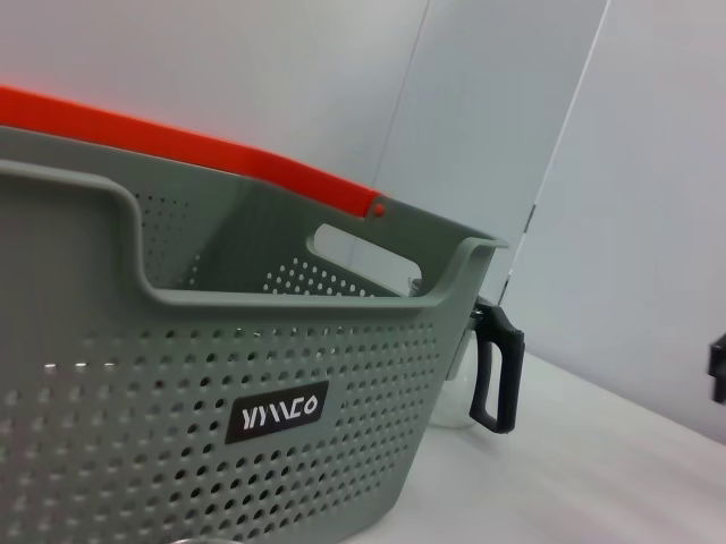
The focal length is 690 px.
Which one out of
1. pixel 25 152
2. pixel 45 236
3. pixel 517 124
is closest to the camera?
pixel 45 236

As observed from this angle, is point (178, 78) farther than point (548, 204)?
No

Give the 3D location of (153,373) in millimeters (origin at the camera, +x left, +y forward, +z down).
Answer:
(74, 253, 35)

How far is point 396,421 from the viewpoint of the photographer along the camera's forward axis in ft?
1.31

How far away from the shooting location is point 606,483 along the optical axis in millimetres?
629

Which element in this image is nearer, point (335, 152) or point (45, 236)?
point (45, 236)

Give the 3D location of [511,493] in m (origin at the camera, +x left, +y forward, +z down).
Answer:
(-0.123, 0.550, 0.171)

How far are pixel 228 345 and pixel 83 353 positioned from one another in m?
0.06

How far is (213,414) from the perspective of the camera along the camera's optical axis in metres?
0.28

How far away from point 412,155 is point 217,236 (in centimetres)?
27.7

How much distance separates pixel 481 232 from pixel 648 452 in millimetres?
435

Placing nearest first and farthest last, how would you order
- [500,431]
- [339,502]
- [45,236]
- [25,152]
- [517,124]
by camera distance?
1. [45,236]
2. [339,502]
3. [25,152]
4. [500,431]
5. [517,124]

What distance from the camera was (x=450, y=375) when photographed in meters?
0.65

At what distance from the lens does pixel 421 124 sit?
2.444 feet

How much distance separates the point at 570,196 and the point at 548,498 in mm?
546

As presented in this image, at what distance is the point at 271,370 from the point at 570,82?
2.658 ft

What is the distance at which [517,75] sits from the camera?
85.8 centimetres

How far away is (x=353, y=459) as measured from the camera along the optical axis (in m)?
0.37

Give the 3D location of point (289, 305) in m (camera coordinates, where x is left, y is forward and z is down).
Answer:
(0.027, 0.281, 0.012)

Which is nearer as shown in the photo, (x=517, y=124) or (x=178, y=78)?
(x=178, y=78)

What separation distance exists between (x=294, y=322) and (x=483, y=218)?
2.192 ft

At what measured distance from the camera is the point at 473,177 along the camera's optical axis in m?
0.87

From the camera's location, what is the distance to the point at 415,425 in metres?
0.42
